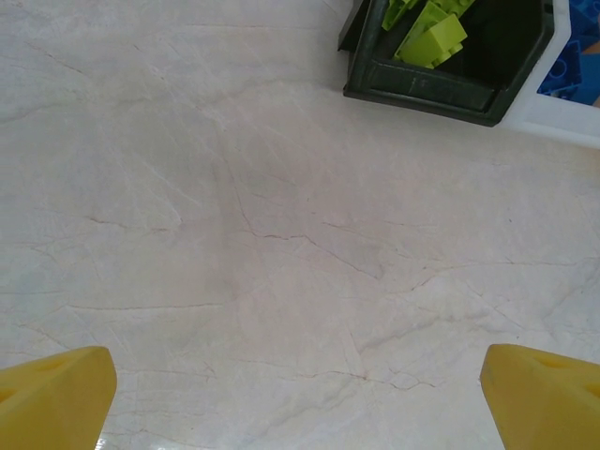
Operator: Give the depth of the black bin at column 473, row 88 relative to the camera.
Options: 12.3 cm | 25.4 cm | 52.4 cm
Robot: 25.4 cm
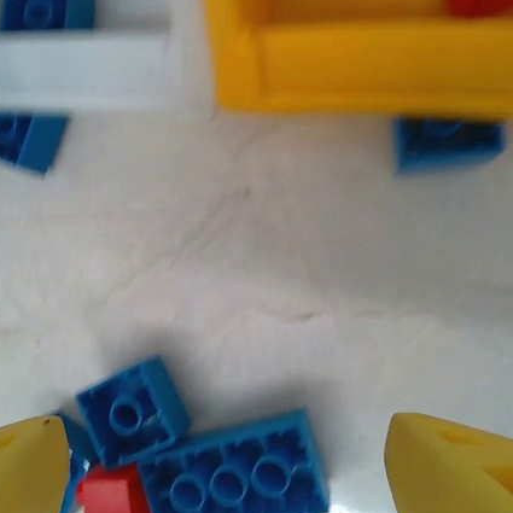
Operator: Give the depth of the blue brick at column 245, row 476 relative to the camera.
Options: 16.6 cm | 27.0 cm | 10.2 cm | 6.3 cm
Robot: 16.6 cm
